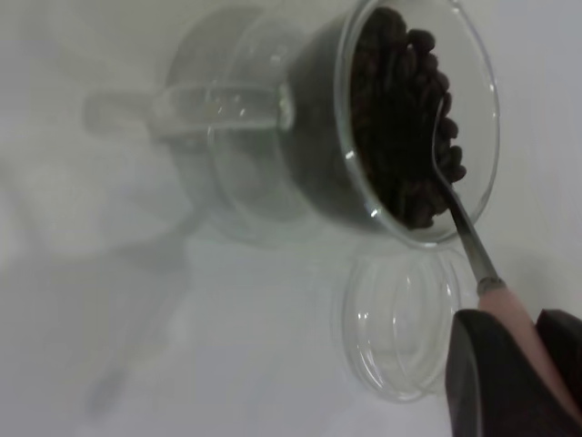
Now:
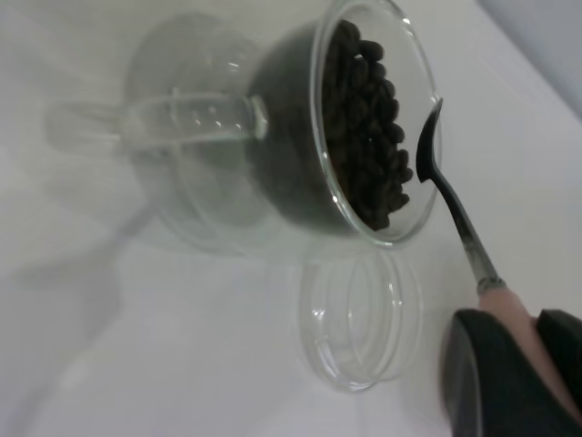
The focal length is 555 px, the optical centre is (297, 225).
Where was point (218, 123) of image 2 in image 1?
[244, 111]
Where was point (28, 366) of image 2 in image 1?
[53, 348]
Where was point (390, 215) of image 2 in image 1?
[436, 214]
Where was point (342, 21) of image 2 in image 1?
[380, 8]
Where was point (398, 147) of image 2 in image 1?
[451, 143]
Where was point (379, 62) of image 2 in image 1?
[431, 52]
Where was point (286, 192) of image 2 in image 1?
[316, 188]
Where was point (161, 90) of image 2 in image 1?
[203, 81]
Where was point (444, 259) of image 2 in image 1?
[512, 268]
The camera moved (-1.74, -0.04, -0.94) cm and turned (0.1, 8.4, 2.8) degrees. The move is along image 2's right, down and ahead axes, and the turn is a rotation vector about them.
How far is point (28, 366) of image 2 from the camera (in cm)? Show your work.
Match in image 1: (53, 348)
Lens distortion: small
Without the rotation = (53, 348) rotated by (-0.1, -8.4, -2.8) degrees = (-45, 374)
Shift in x = -45 − 28 = -73 px
Pixels from centre = -45 − 297 = -342 px
Depth = (focal length × move right − pixels from centre × move ahead) ÷ shift = (555 × (-1.74) − (-342) × (-0.94)) ÷ (-73) = (-965.7 − 321.48) ÷ (-73) = -1287.18 ÷ (-73) = 17.6 cm
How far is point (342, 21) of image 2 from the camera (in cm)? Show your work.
Match in image 1: (380, 8)
Lens distortion: small
Without the rotation = (380, 8) rotated by (-0.1, -8.4, -2.8) degrees = (287, 9)
Shift in x = 287 − 342 = -55 px
Pixels from centre = 287 − 297 = -10 px
Depth = (focal length × move right − pixels from centre × move ahead) ÷ shift = (555 × (-1.74) − (-10) × (-0.94)) ÷ (-55) = (-965.7 − 9.4) ÷ (-55) = -975.1 ÷ (-55) = 17.7 cm
